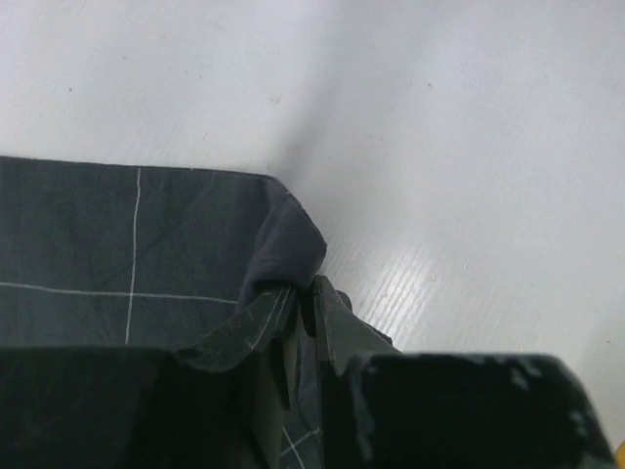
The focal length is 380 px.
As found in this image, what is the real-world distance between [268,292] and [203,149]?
134 millimetres

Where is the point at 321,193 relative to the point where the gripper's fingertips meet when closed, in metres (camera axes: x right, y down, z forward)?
(0.008, -0.043, 0.079)

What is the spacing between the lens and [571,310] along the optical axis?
24.9 centimetres

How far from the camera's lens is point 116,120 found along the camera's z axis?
21.4 cm

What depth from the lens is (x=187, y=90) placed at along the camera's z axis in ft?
0.711

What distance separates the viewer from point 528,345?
24.8 centimetres

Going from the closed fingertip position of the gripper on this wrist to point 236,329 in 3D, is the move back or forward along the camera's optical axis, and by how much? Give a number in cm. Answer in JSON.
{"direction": "back", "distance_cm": 6.2}

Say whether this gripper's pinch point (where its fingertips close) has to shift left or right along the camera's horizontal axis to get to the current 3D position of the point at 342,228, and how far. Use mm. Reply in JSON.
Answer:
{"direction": "right", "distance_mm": 20}

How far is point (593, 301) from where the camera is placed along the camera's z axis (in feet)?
0.822

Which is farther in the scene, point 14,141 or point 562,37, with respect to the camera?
point 562,37

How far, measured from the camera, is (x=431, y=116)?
0.232m

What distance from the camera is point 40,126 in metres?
0.210

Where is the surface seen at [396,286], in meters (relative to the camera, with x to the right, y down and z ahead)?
(0.050, 0.030, 0.236)

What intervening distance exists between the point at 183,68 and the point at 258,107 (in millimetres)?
47

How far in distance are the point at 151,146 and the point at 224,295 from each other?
3.74 inches

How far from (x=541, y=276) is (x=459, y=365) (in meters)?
0.252

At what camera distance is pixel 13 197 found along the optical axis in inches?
8.28

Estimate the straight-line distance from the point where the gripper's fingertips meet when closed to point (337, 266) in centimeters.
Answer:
8.4

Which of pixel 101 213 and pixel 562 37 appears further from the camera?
pixel 562 37

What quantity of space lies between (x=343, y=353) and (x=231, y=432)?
24mm

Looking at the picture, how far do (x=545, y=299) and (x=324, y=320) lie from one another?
213 millimetres

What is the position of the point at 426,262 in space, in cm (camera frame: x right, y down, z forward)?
(6.8, 1.5, 23.7)

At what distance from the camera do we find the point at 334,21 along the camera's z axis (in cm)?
22.3

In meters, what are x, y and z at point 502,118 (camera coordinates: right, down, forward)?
(0.116, -0.075, 0.236)
